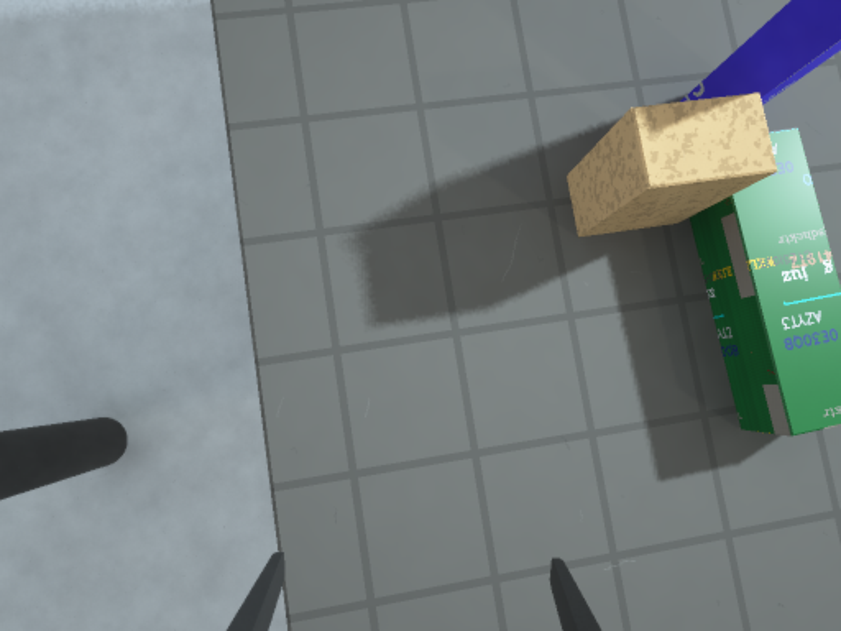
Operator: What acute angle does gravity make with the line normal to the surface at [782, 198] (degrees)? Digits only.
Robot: 0
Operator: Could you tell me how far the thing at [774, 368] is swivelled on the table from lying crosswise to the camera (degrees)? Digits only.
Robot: 79
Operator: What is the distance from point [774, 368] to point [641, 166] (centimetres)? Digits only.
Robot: 10.9
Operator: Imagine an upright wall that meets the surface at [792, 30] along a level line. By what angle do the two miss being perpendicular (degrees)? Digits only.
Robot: 90
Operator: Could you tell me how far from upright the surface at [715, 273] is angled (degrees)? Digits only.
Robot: 0
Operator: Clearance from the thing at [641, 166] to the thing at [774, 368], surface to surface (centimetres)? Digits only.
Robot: 0.6
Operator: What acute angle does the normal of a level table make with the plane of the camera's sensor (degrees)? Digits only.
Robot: 82
